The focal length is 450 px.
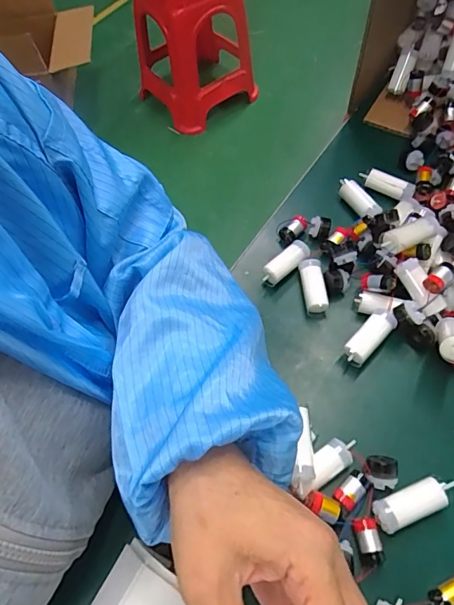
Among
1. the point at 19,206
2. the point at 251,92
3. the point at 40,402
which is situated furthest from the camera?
the point at 251,92

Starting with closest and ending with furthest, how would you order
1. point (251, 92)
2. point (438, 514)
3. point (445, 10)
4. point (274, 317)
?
point (438, 514), point (274, 317), point (445, 10), point (251, 92)

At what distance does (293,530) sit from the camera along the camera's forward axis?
213 mm

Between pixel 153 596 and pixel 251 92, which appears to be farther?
pixel 251 92

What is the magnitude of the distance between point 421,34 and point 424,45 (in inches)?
0.69

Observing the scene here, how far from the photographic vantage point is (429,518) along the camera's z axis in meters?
0.337

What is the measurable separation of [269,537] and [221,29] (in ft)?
5.730

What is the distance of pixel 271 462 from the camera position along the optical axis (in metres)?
0.269

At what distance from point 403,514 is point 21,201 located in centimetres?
31.5

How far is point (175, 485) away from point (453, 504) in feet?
0.731

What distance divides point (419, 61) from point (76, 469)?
0.539m

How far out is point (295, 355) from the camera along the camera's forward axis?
1.307ft

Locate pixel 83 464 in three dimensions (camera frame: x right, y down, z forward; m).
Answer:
(-0.089, 0.099, 0.287)

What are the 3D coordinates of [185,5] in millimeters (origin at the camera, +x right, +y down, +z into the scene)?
(-126, -911, 1295)

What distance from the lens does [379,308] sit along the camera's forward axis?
0.393 meters

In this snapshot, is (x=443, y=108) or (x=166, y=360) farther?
(x=443, y=108)

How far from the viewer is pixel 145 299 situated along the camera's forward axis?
300 millimetres

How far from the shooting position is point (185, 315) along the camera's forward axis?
0.304 meters

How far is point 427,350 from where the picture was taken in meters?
0.390

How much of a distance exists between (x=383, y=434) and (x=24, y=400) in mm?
268

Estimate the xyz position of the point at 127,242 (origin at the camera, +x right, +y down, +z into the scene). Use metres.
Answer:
(-0.076, -0.046, 0.336)

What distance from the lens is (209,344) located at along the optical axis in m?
0.294
